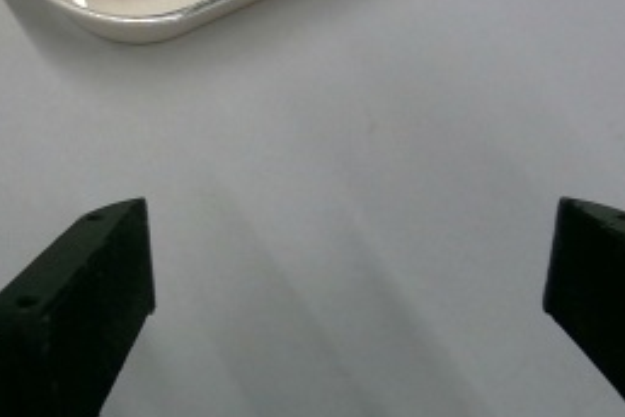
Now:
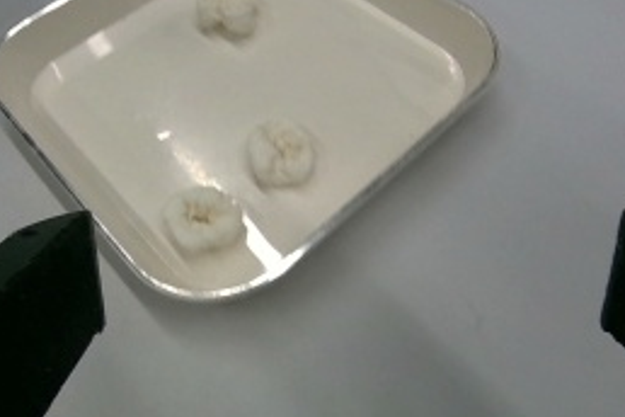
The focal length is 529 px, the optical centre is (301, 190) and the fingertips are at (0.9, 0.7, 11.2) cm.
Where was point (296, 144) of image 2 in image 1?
out of view
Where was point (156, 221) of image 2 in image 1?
out of view
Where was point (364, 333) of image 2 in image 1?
[259, 109]
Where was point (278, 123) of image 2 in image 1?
out of view
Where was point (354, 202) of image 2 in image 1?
out of view
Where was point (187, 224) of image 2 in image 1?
out of view
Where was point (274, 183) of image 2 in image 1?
out of view
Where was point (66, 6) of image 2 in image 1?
out of view
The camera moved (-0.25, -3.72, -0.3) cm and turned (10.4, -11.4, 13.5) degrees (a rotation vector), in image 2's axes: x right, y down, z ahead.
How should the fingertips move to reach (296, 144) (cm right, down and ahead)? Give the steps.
Match in image 1: out of view, so can't triangulate
Depth: about 17.7 cm
Right of the camera = (x - centre x) * depth / focal length = (296 - 301) * 17.7 / 529 = -0.2 cm
Down from the camera = (y - centre y) * depth / focal length = (144 - 190) * 17.7 / 529 = -1.5 cm
Offset = (right, down, depth) - fingertips = (-0.2, -1.5, 17.7) - (0.9, 0.7, 11.2) = (-1.1, -2.2, 6.5) cm
Between the fingers? no
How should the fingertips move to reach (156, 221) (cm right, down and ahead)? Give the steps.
Match in image 1: out of view, so can't triangulate
Depth: about 17.4 cm
Right of the camera = (x - centre x) * depth / focal length = (156 - 301) * 17.4 / 529 = -4.8 cm
Down from the camera = (y - centre y) * depth / focal length = (221 - 190) * 17.4 / 529 = 1.0 cm
Offset = (right, down, depth) - fingertips = (-4.8, 1.0, 17.4) - (0.9, 0.7, 11.2) = (-5.7, 0.3, 6.2) cm
Between the fingers? no
